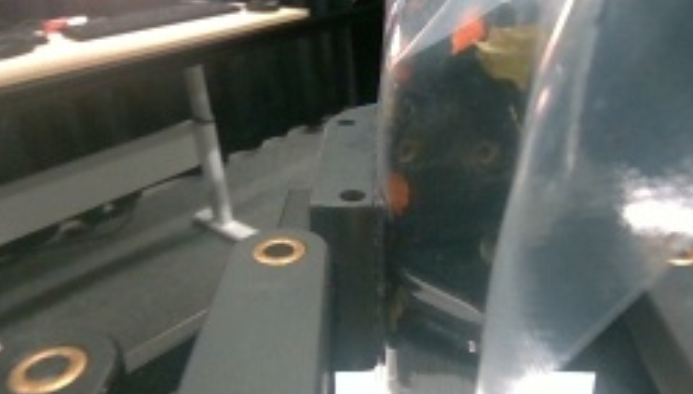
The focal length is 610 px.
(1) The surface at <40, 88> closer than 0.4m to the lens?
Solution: No.
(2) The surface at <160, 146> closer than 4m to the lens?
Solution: Yes.
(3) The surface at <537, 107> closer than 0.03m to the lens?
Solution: No.
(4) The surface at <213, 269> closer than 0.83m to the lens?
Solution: No.
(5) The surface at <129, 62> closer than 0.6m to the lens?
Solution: No.
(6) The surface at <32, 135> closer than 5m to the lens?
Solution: Yes.
